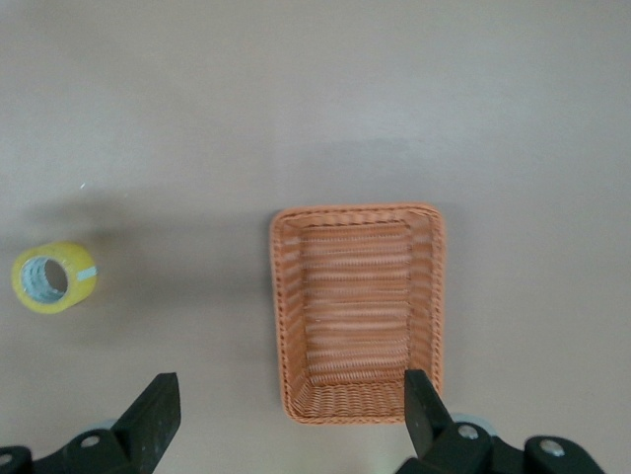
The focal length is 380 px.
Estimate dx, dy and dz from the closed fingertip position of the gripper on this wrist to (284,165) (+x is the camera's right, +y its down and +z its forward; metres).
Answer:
(-0.041, -0.172, 0.423)

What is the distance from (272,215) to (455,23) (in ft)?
1.265

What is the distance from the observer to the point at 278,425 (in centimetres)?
66.4

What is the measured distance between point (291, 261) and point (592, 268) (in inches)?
18.41

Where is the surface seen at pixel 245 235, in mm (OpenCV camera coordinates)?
(-116, -5, 609)

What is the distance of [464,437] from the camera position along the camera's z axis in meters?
0.101

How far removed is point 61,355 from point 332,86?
648 mm

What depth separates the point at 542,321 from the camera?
0.608 m

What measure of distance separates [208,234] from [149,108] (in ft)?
0.699

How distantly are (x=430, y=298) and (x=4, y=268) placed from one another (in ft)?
2.323

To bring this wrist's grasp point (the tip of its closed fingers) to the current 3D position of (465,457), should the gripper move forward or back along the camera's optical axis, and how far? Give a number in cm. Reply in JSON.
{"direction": "back", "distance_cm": 7.0}

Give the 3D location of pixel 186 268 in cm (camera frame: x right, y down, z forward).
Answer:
(-21.5, 4.8, 62.5)

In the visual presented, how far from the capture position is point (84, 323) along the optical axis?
65.3 centimetres

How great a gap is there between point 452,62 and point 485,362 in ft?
1.551

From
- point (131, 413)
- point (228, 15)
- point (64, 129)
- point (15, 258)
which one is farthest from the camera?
point (15, 258)

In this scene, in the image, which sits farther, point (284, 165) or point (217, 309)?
point (217, 309)

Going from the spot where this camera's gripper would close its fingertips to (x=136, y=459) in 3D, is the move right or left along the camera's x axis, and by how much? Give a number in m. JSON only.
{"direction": "left", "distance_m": 0.043}

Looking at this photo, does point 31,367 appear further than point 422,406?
Yes

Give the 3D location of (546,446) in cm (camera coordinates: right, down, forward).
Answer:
(5.8, 5.3, 9.5)

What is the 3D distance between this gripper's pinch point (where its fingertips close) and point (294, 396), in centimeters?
47.6

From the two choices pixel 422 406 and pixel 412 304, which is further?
pixel 412 304

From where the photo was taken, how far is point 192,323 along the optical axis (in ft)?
2.101

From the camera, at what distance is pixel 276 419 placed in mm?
662

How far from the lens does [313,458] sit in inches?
26.46

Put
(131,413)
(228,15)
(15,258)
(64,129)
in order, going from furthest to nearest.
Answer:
(15,258) > (64,129) > (228,15) > (131,413)

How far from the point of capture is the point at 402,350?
626mm

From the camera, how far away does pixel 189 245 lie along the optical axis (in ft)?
2.026
